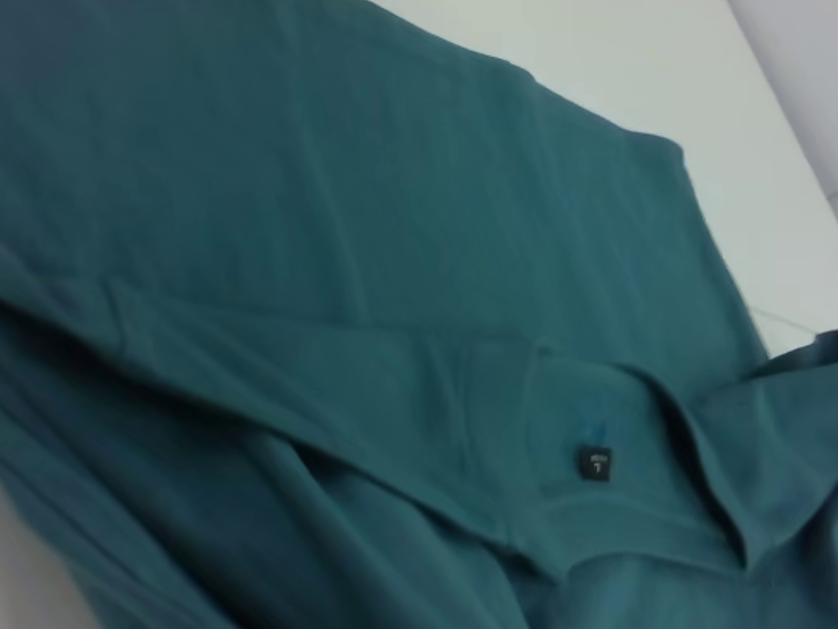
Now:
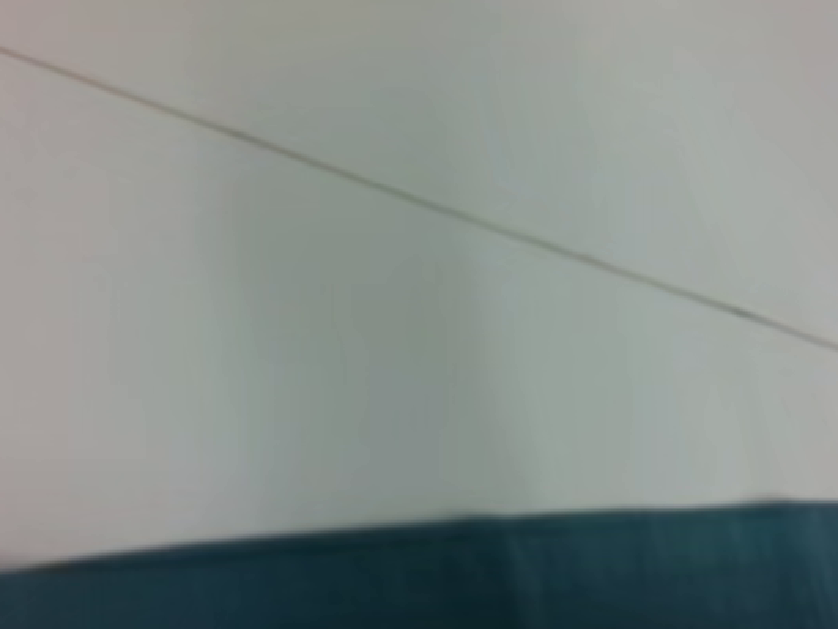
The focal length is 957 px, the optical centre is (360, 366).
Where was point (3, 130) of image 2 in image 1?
out of view
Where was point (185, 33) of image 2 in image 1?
out of view
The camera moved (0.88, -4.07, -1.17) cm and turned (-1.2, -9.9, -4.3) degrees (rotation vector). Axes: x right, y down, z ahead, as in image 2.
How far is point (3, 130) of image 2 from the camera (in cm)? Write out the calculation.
In image 1: out of view, so can't triangulate
Estimated depth ~ 29.3 cm
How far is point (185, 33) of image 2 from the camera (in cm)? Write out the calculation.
In image 1: out of view, so can't triangulate
Estimated depth ~ 35.1 cm
